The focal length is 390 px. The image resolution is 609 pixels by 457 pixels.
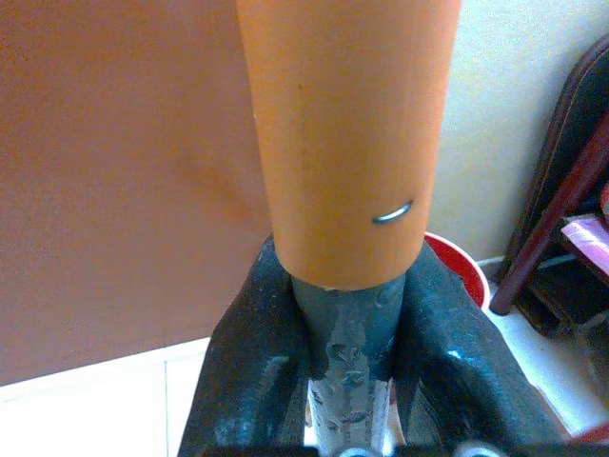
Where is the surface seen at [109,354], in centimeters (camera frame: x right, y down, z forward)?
(-45.1, 28.5, 87.9)

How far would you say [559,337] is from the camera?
35.86 inches

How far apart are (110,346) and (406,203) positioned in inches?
37.88

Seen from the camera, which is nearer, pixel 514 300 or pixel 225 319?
pixel 225 319

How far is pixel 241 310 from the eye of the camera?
0.220 feet

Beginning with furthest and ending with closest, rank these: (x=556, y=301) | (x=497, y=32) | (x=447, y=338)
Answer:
1. (x=556, y=301)
2. (x=497, y=32)
3. (x=447, y=338)

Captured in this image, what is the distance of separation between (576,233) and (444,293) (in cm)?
81.5

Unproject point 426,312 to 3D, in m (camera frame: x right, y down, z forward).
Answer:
(0.020, 0.014, 0.065)

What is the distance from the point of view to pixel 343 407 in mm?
85

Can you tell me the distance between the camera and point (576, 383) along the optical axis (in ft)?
2.833

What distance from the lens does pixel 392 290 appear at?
0.210ft

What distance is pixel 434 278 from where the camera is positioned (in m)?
0.069

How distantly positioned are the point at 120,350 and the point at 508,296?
914 mm

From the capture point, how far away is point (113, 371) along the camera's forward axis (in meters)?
0.873

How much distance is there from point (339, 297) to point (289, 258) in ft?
0.033

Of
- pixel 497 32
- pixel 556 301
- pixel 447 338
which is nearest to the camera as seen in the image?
pixel 447 338

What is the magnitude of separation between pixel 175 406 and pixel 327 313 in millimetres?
889

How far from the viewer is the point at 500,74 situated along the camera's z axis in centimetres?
67.6

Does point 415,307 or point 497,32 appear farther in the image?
point 497,32

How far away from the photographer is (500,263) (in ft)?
3.220

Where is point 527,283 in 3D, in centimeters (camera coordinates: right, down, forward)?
(50.1, 12.4, 88.7)

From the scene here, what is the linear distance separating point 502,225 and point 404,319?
0.974 metres

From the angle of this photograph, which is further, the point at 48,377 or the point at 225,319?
the point at 48,377
